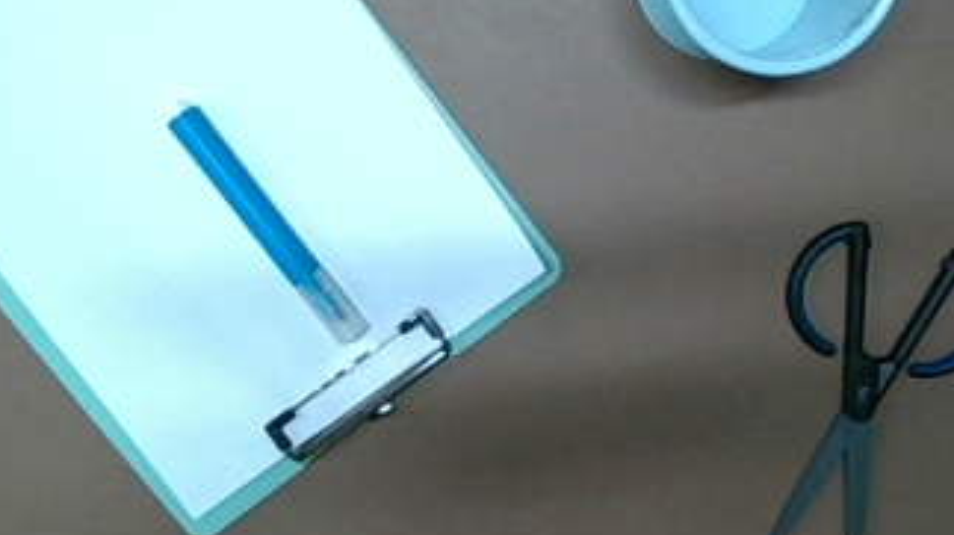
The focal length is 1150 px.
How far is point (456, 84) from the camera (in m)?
0.52
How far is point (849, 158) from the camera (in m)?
0.52
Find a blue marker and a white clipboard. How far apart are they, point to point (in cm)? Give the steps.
Blue marker: at (261, 217), depth ≈ 51.2 cm
White clipboard: at (13, 10), depth ≈ 51.2 cm
Offset across the image ≈ 14.6 cm
Depth offset = 51.2 - 51.2 = 0.0 cm
Straight-line distance = √(offset across the image² + depth offset²) = √(14.6² + 0.0²) = 14.6 cm
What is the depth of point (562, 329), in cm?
53.4
